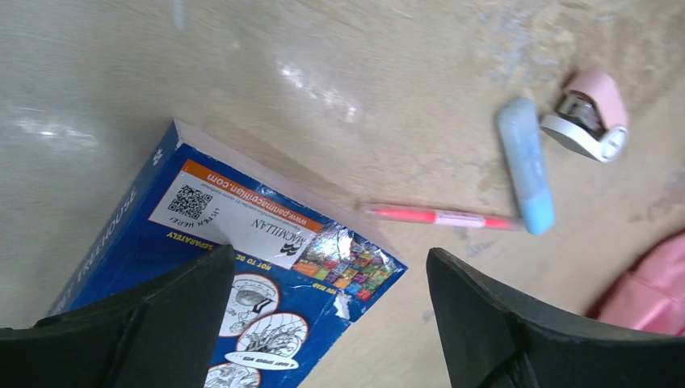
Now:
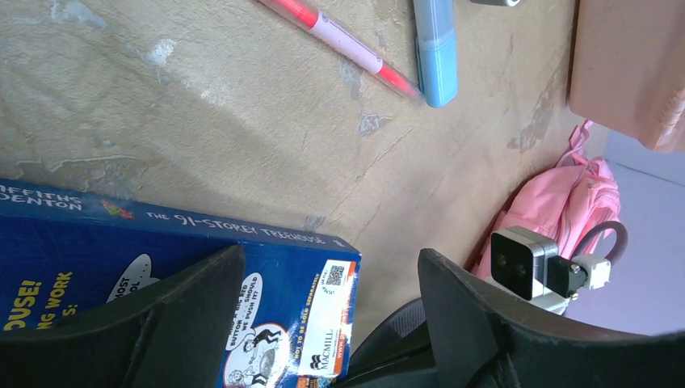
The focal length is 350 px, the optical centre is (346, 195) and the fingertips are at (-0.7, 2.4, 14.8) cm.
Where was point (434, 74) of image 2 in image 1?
[533, 216]
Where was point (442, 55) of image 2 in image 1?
[538, 205]
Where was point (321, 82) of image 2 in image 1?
[437, 240]
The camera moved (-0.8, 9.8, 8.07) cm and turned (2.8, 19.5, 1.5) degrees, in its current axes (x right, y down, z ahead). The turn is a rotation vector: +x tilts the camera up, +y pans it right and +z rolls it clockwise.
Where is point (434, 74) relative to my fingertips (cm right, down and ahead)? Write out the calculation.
Match in image 1: (533, 216)
Lens distortion: small
With the camera's turn undone = (533, 216) rotated by (-2.8, -19.5, -1.5) degrees = (400, 227)
Disparity in y = 227 - 74 = 153 px
Pixels from centre = 227 - 195 = 32 px
Depth = (focal length * move down - pixels from centre * move ahead) / disparity = (350 * 9.8 - 32 * 8.07) / 153 = (3430 - 258.24) / 153 = 3171.76 / 153 = 20.7 cm
Right of the camera = (x - centre x) * depth / focal length = (434 - 346) * 20.7 / 350 = 5.2 cm
Down from the camera = (y - centre y) * depth / focal length = (74 - 195) * 20.7 / 350 = -7.2 cm
From the fingertips = (right, down, depth) - fingertips = (5.2, -7.2, 20.7) - (-0.7, 2.4, 14.8) = (5.9, -9.6, 5.9) cm
Would closing now pinch that exact spot? no
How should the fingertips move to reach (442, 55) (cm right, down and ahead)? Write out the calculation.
Match in image 1: (538, 205)
Lens distortion: small
With the camera's turn undone = (538, 205) rotated by (-2.8, -19.5, -1.5) degrees = (404, 217)
Disparity in y = 217 - 55 = 162 px
Pixels from centre = 217 - 195 = 22 px
Depth = (focal length * move down - pixels from centre * move ahead) / disparity = (350 * 9.8 - 22 * 8.07) / 162 = (3430 - 177.54) / 162 = 3252.46 / 162 = 20.1 cm
Right of the camera = (x - centre x) * depth / focal length = (442 - 346) * 20.1 / 350 = 5.5 cm
Down from the camera = (y - centre y) * depth / focal length = (55 - 195) * 20.1 / 350 = -8.0 cm
From the fingertips = (right, down, depth) - fingertips = (5.5, -8.0, 20.1) - (-0.7, 2.4, 14.8) = (6.2, -10.4, 5.3) cm
Would closing now pinch that exact spot? no
